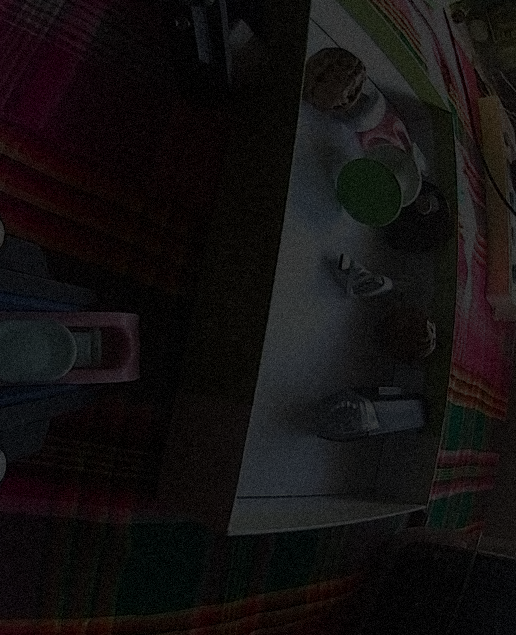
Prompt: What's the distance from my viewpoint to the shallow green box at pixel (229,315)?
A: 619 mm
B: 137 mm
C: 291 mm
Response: B

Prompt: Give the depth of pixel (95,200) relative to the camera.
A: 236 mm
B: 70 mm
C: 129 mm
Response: C

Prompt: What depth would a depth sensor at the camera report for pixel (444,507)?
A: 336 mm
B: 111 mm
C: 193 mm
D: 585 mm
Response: A

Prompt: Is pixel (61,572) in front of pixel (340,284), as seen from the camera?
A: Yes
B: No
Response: A

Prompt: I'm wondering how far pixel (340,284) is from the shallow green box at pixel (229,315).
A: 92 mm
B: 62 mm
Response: A

